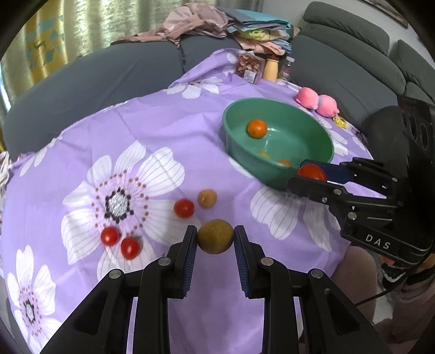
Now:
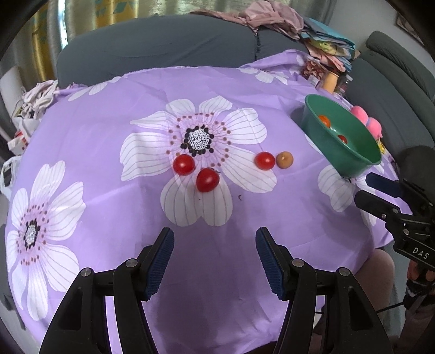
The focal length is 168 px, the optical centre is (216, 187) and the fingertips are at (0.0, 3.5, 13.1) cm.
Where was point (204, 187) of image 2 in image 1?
[130, 255]
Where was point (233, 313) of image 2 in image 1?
out of view
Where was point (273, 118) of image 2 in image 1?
[193, 147]
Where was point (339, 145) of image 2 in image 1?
[264, 163]
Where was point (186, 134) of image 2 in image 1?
[106, 203]
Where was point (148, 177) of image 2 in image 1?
[84, 258]
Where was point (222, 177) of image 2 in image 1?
[146, 239]
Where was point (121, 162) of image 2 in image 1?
[64, 245]
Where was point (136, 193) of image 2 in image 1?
[79, 276]
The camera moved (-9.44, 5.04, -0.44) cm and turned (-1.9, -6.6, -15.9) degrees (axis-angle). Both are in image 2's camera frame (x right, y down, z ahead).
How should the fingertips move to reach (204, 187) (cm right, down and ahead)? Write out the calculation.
Match in image 1: (130, 255)
Lens distortion: too large to triangulate
Depth by eye ≈ 19.6 cm
Right of the camera = (x − centre x) × depth ÷ focal length = (204 − 216) × 19.6 ÷ 168 = -1.4 cm
Down from the camera = (y − centre y) × depth ÷ focal length = (187 − 187) × 19.6 ÷ 168 = 0.0 cm
From the fingertips = (right, down, depth) − fingertips = (-1.4, 0.0, 19.6) − (0.0, 3.5, 13.1) = (-1.4, -3.5, 6.5) cm
Is that point where the fingertips would close? no
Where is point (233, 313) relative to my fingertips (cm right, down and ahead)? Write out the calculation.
Match in image 1: out of view, so can't triangulate
Depth by eye ≈ 11.4 cm
Right of the camera ≈ 1.5 cm
Down from the camera ≈ 10.9 cm
From the fingertips = (right, down, depth) − fingertips = (1.5, 10.9, 11.4) − (0.0, 3.5, 13.1) = (1.5, 7.4, -1.7) cm
Is that point where the fingertips would close? no
